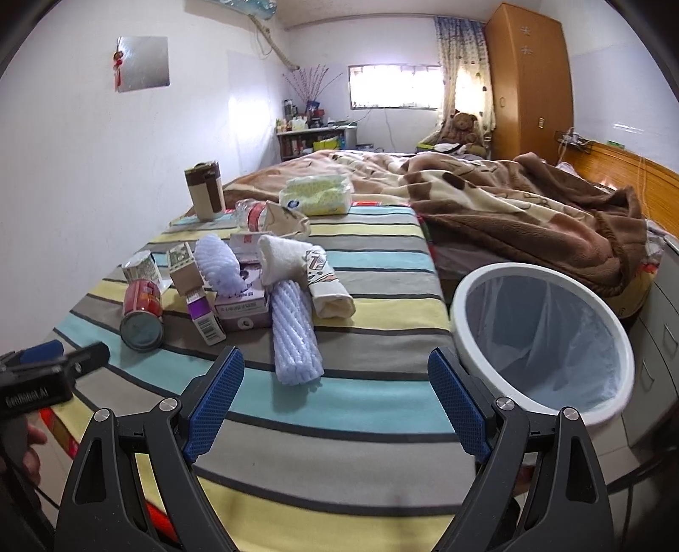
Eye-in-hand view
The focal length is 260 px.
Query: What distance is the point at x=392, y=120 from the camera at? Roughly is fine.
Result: Estimated at 230 centimeters.
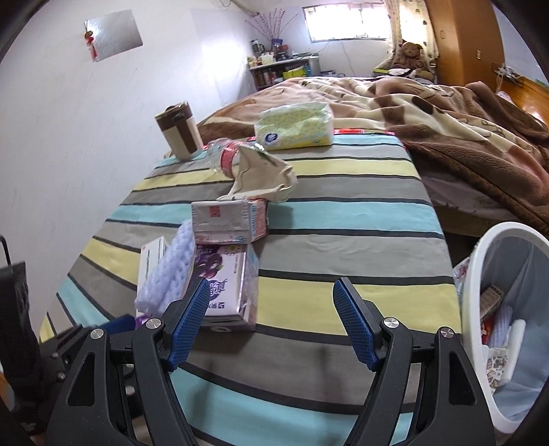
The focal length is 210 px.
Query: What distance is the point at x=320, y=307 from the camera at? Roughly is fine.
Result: Estimated at 15 centimeters.
